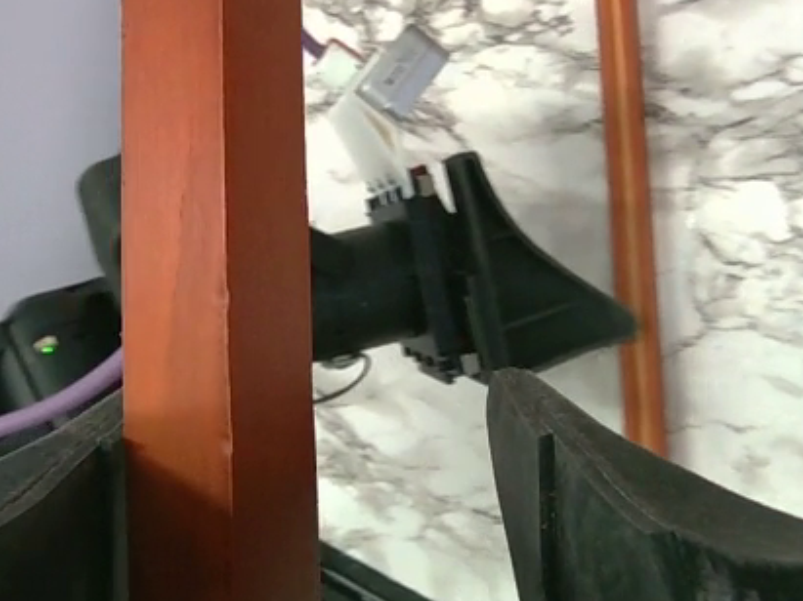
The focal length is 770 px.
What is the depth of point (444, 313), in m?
0.333
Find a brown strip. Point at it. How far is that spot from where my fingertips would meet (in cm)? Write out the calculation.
Where the fingertips would meet: at (337, 390), depth ≈ 14.9 cm
Brown strip: at (217, 289), depth ≈ 10.6 cm
Ahead = object depth - fingertip depth = 10.6 - 14.9 = -4.3 cm
Right of the fingertips ≈ -1.5 cm
Down from the fingertips ≈ -2.0 cm
Total distance = √(ahead² + right² + down²) = √((-4.3)² + (-1.5)² + (-2.0)²) = 5.0 cm
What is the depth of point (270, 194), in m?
0.114
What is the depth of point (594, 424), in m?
0.111
